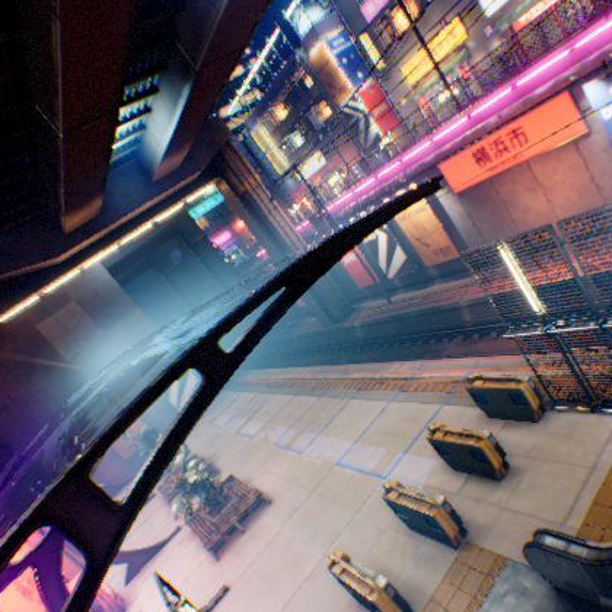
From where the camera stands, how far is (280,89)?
47199 millimetres

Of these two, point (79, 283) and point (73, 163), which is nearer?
point (73, 163)

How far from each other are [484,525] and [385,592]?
278 cm

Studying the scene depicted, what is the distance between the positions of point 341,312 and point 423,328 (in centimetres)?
906

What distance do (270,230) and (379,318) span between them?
31.9 ft

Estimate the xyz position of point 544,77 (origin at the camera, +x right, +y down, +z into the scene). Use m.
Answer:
(8.58, -8.12, 16.38)

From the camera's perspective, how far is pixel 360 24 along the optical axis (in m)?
33.1

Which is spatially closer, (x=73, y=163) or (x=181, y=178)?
(x=73, y=163)

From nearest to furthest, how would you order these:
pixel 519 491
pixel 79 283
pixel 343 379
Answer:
pixel 519 491 < pixel 343 379 < pixel 79 283

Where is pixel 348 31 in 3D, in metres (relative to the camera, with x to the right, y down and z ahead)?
(3.50, -20.78, 36.69)

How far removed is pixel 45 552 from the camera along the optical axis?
1268 cm

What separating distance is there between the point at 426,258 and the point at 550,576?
19227 mm

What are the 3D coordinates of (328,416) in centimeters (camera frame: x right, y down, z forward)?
(110, 497, 2061)

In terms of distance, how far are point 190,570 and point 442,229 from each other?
18.4 metres

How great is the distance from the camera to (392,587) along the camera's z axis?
885 centimetres

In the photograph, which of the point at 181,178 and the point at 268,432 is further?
the point at 181,178

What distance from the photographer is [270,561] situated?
1418cm

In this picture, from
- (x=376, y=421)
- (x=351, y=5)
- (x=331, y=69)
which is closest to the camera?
(x=376, y=421)

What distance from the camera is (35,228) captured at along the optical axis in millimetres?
25355

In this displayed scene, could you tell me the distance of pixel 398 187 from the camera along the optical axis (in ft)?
79.8

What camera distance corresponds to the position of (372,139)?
42.1 m

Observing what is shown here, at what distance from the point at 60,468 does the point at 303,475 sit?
10399mm

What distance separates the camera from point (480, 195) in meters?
21.0
